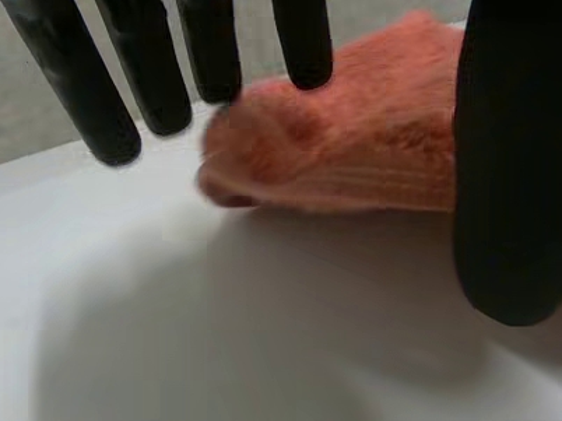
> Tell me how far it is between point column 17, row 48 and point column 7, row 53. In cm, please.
Looks like 1.0 cm.
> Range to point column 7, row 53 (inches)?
About 19.7 in.
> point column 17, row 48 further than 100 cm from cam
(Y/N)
N.
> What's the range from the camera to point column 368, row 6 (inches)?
It's 23.8 in away.
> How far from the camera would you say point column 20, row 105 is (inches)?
I'd estimate 20.3 in.
